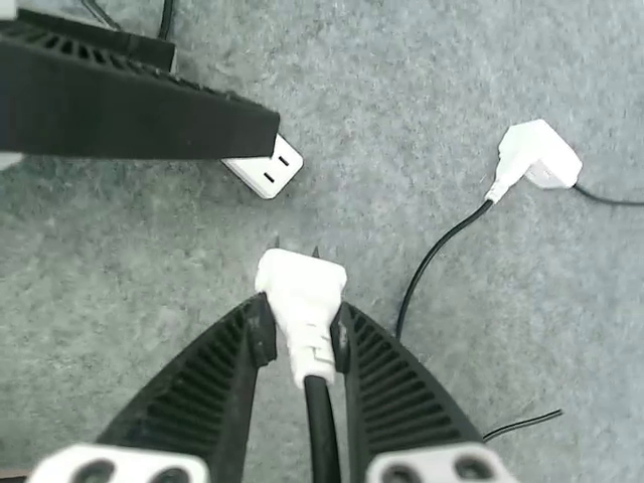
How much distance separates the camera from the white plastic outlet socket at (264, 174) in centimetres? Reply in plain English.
The white plastic outlet socket at (264, 174) lies at roughly 24.2 centimetres from the camera.
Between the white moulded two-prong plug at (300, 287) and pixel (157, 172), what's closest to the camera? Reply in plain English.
Comparing how far the white moulded two-prong plug at (300, 287) and pixel (157, 172) are from the camera, the nearer is the white moulded two-prong plug at (300, 287).
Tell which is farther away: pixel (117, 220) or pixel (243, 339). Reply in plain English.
Out of pixel (117, 220) and pixel (243, 339), the one further from the camera is pixel (117, 220).
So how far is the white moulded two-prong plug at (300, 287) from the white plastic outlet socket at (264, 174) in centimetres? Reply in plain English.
A string stretched from the white moulded two-prong plug at (300, 287) to the white plastic outlet socket at (264, 174) would measure 13.7 centimetres.
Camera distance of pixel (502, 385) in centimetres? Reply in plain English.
The distance from the camera to pixel (502, 385) is 32.8 centimetres.
